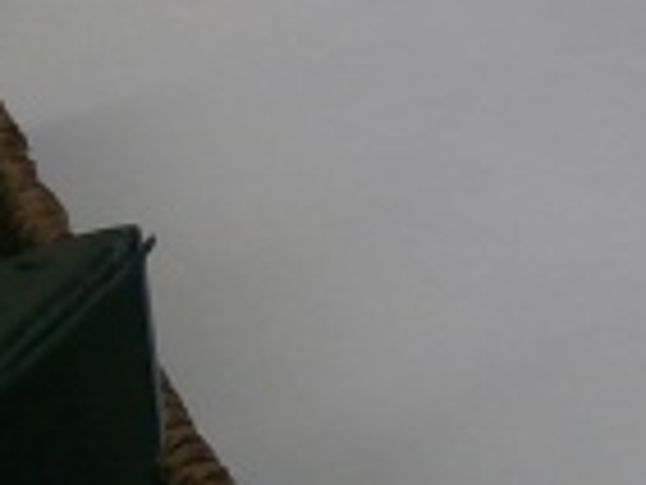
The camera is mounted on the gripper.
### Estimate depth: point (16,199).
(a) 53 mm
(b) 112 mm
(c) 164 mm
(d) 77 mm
c

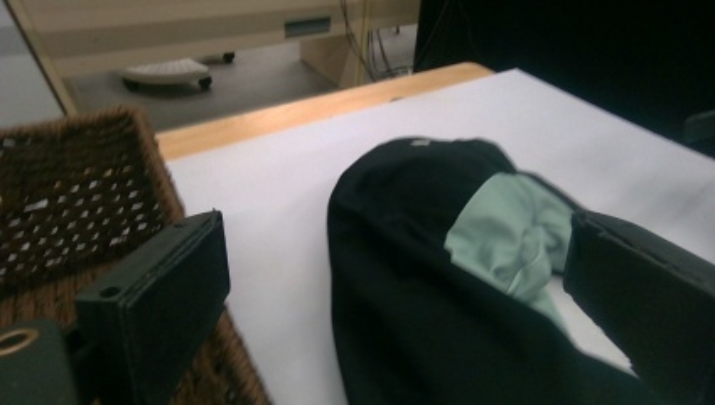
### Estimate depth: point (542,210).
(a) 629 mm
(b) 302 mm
b

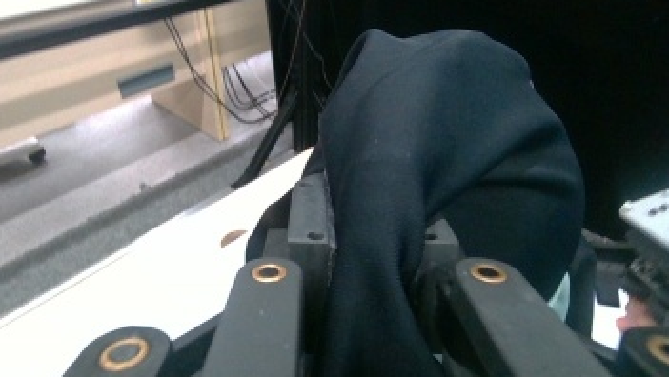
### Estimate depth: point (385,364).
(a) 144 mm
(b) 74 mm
b

